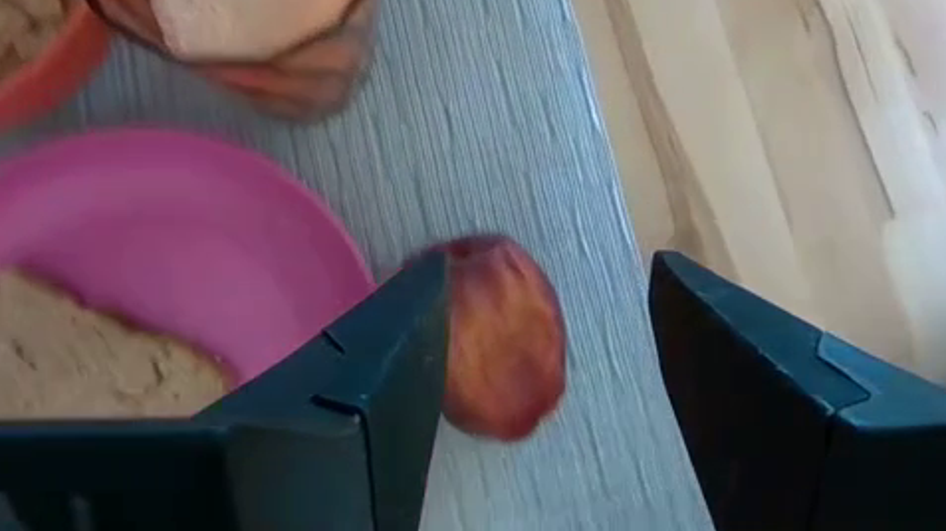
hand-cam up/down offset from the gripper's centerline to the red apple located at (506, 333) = 75 mm down
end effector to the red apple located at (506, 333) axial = 102 mm
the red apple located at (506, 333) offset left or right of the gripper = 9 mm left
